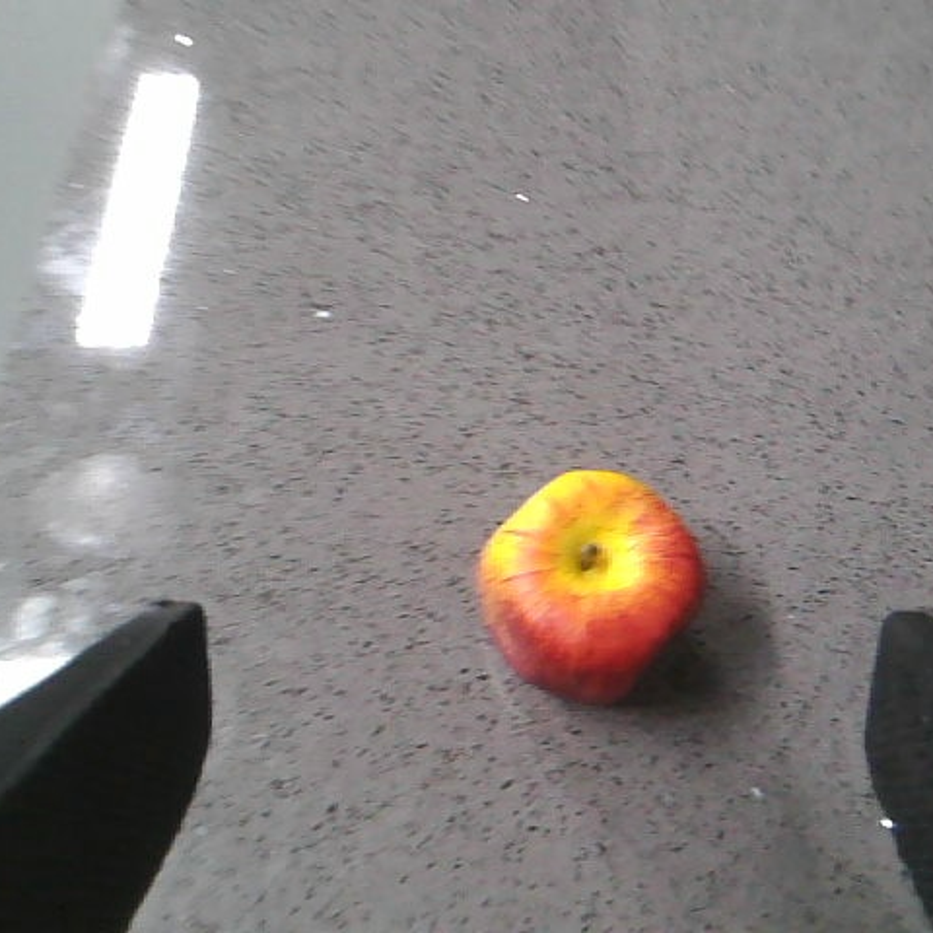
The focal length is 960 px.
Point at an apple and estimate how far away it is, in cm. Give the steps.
Position in the image: (591, 578)
Edge pixels: (514, 667), (659, 497)
Size in pixels = sqrt((659 - 514)^2 + (667 - 497)^2) = 223 px
Real size: about 6.9 cm
Distance from the camera = focal length * real size / size in pixels = 960 * 6.9 / 223 = 29.7 cm
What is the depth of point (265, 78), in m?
0.493
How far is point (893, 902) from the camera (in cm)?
29.4
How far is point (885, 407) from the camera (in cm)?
39.3
